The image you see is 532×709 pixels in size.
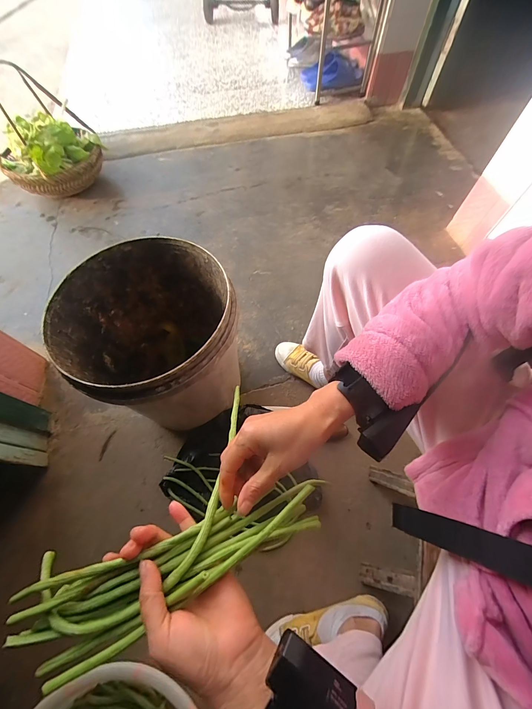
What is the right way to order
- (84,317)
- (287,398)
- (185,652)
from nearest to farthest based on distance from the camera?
(185,652) → (84,317) → (287,398)

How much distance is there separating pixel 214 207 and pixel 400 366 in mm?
1337

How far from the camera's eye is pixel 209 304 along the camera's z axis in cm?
75.6

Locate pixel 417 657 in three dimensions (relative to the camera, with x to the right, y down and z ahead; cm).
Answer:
(15.5, 31.0, 29.8)

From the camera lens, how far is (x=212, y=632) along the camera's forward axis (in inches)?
8.90

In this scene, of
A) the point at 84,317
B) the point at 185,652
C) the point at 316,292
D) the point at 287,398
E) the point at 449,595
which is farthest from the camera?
the point at 316,292

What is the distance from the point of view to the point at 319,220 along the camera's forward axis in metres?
1.187

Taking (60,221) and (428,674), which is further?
(60,221)

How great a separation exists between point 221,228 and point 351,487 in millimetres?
1089

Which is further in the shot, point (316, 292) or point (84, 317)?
point (316, 292)

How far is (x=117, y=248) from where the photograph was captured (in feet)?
1.992

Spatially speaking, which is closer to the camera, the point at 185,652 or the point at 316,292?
the point at 185,652

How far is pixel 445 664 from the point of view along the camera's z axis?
28.4cm

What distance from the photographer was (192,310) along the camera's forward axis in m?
0.781

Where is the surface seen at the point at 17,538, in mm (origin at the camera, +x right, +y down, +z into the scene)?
(-609, 453, 715)

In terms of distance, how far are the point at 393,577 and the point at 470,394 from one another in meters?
0.357

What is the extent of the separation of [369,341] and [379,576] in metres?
0.520

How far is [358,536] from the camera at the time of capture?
65.9 cm

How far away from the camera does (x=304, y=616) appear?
573mm

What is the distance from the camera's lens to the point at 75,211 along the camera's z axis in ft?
5.352

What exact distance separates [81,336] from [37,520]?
0.503 metres

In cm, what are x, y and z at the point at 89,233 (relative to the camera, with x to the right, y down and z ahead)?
(-83.8, -57.5, 138.6)

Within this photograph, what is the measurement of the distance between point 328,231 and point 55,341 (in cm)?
101.4
